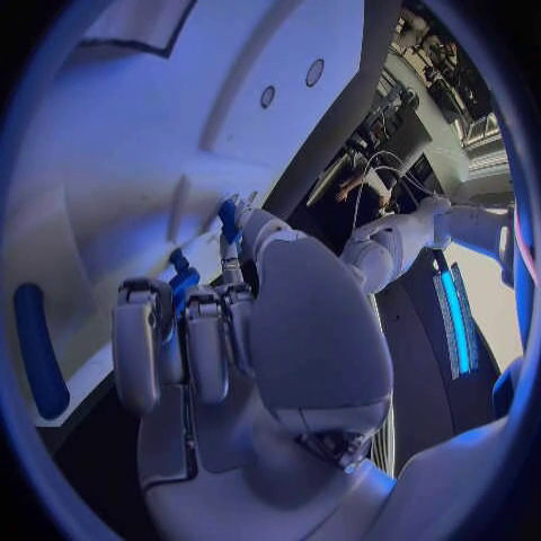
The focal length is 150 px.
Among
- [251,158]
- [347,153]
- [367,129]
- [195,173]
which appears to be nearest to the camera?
[195,173]

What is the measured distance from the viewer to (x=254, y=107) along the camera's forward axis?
0.241 ft

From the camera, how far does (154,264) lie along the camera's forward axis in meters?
0.110

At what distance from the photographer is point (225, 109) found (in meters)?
0.063

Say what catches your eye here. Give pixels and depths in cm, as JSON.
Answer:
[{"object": "white board", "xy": [169, 125], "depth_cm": 5.1}]

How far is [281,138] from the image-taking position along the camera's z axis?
0.125 meters

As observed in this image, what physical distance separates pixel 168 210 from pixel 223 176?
0.149 feet

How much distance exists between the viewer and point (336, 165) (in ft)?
4.082

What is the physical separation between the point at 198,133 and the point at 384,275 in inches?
10.84

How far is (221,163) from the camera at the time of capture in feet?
0.312

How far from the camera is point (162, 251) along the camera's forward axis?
4.31 inches

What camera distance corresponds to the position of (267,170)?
6.13 inches

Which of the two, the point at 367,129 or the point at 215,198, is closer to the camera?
the point at 215,198

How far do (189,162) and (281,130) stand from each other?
0.086 metres

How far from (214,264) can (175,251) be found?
118 mm

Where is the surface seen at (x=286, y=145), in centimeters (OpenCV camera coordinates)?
(2.3, -11.0, 14.6)

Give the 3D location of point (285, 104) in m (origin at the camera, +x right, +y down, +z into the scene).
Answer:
(0.015, -0.102, 0.089)

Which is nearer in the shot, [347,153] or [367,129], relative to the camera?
[367,129]
